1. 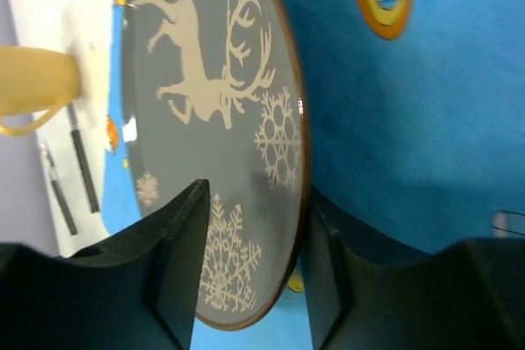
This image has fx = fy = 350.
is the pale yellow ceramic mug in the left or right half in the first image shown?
Left.
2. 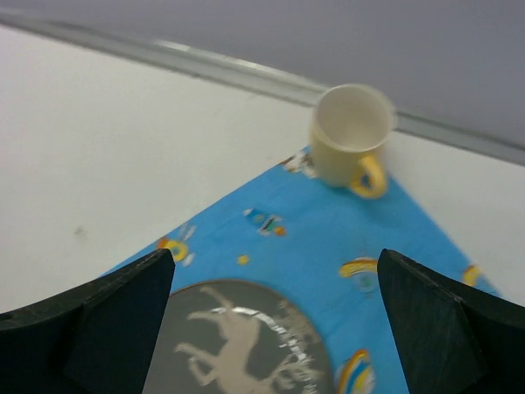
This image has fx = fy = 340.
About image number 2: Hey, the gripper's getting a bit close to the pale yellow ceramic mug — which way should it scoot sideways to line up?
Right.
